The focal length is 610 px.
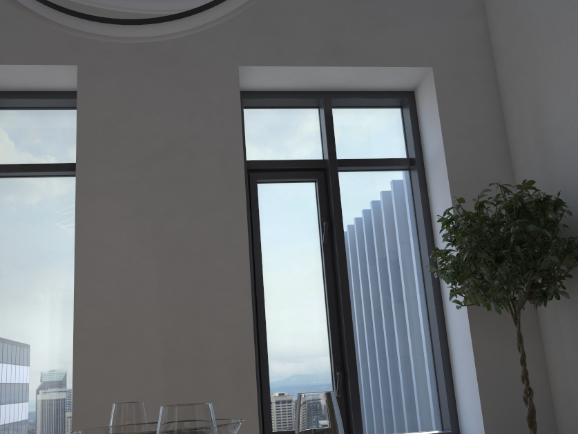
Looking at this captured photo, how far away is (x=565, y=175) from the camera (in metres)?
3.49

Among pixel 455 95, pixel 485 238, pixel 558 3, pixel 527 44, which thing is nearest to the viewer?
pixel 485 238

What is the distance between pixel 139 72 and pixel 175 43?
304 mm

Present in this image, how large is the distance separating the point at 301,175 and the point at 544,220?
66.5 inches

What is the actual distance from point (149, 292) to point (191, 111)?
115 centimetres

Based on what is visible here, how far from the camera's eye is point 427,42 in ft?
13.8

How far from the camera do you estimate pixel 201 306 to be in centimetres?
348

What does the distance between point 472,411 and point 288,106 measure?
7.76ft

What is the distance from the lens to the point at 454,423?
3.87 meters

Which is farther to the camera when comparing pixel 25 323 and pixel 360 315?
pixel 360 315

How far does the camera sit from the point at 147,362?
11.0 ft

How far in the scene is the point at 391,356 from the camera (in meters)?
4.05

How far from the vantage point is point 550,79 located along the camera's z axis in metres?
3.62

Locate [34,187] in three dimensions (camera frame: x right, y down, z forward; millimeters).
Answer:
(-1673, -193, 3978)

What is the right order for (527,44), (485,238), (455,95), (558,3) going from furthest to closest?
(455,95) > (527,44) > (558,3) > (485,238)

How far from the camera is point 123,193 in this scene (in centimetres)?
359

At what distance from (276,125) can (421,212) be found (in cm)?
118

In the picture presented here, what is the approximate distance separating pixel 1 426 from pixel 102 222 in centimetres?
136

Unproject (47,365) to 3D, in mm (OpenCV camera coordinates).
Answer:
(-1485, 910, 3696)

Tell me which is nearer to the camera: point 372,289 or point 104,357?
point 104,357

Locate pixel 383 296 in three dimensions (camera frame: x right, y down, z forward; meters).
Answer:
(0.64, 0.53, 4.15)

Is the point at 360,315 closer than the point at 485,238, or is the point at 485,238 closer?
the point at 485,238

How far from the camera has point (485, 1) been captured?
4.35 m
